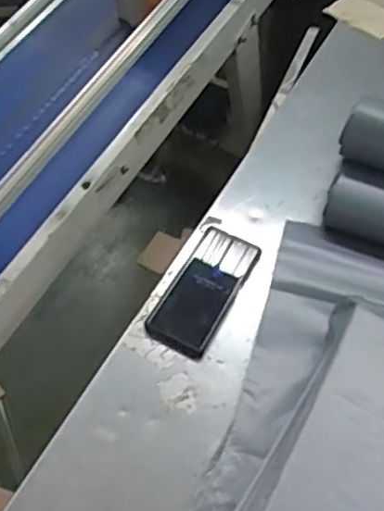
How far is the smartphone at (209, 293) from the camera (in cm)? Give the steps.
Edge pixels: (234, 236), (168, 348)
True size across the view ≈ 15.5 cm
Size in the image = sqrt((234 - 168)^2 + (348 - 236)^2) = 130 px
Focal length ≈ 640 px
Depth = focal length * true size / size in the image = 640 * 15.5 / 130 = 76.3 cm
